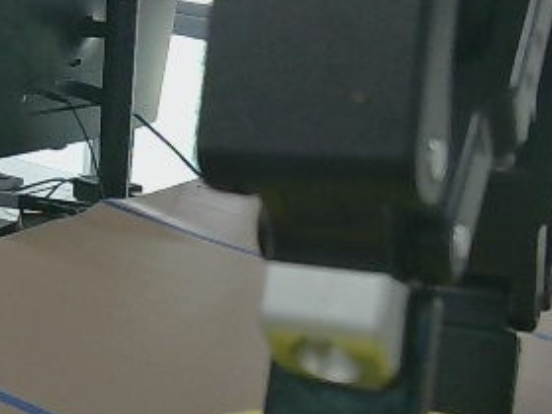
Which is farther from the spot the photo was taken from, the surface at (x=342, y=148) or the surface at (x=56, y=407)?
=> surface at (x=56, y=407)
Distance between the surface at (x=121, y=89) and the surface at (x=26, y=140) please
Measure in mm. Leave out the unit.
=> 132
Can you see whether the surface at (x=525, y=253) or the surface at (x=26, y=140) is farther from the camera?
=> surface at (x=26, y=140)
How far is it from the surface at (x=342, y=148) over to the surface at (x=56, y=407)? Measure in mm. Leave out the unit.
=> 540
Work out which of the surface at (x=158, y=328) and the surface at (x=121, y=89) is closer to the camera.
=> surface at (x=158, y=328)
